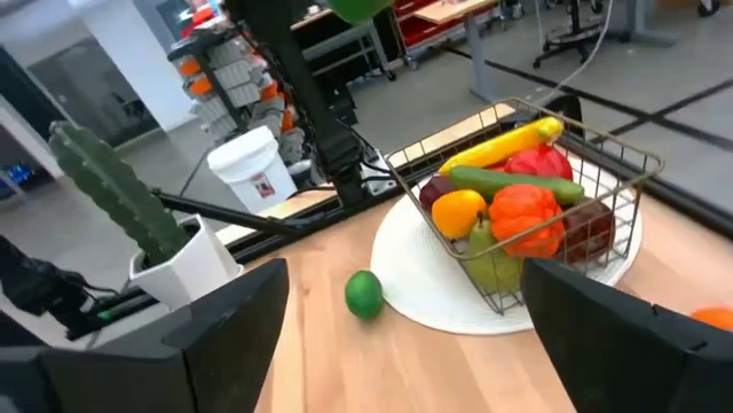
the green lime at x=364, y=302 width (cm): 4.7
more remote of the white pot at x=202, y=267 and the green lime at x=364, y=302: white pot
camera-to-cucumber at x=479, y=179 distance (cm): 44.7
